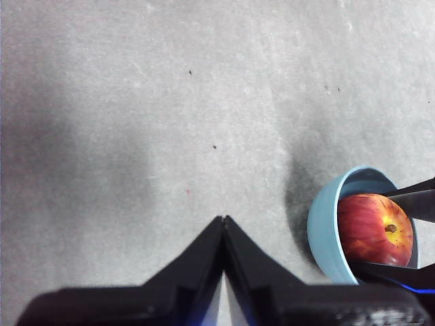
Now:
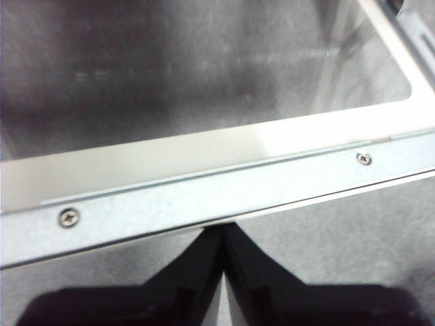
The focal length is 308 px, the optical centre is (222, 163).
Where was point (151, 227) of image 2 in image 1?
out of view
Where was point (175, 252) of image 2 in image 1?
[99, 90]
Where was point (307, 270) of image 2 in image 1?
[221, 138]
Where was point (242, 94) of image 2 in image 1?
out of view
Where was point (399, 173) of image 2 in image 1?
out of view
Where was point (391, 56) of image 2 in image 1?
out of view
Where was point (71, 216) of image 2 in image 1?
out of view
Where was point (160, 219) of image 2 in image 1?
out of view
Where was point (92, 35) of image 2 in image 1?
out of view
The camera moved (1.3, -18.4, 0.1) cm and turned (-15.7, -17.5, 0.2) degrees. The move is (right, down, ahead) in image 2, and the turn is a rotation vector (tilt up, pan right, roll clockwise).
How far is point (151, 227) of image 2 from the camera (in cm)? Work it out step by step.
Match in image 1: out of view, so can't triangulate
Estimated depth ≈ 10.8 cm
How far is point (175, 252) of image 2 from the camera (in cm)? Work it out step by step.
Match in image 1: (99, 90)
Lens distortion: small
Corrected for the turn = (99, 90) rotated by (15.7, 17.5, -0.2) degrees = (192, 1)
Parallax in y = 1 − 252 = -251 px
Pixels from centre = 1 − 163 = -162 px
Depth = (focal length × move down − pixels from centre × move ahead) / parallax = (308 × (-18.4) − (-162) × 0.1) / (-251) = (-5667.2 − (-16.2)) / (-251) = -5651 / (-251) = 22.5 cm
